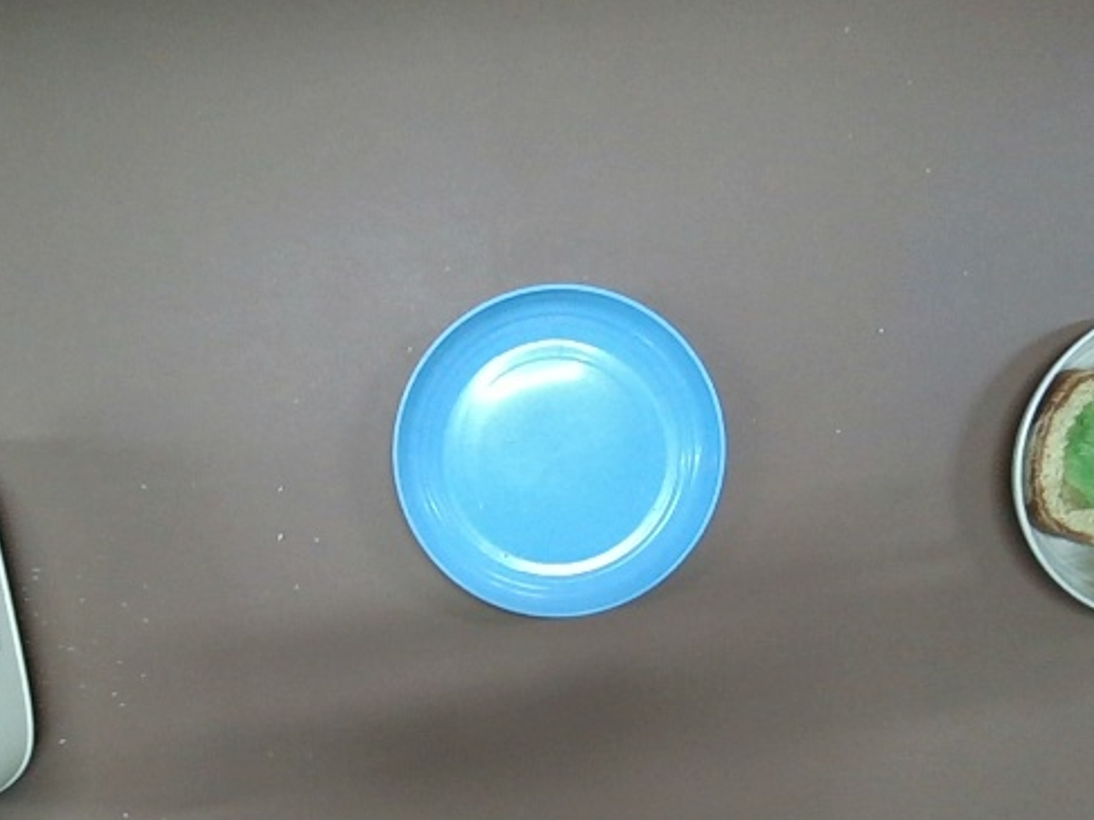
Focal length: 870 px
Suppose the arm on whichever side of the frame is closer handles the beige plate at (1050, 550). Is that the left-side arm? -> no
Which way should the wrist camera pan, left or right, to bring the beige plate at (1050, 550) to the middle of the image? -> right
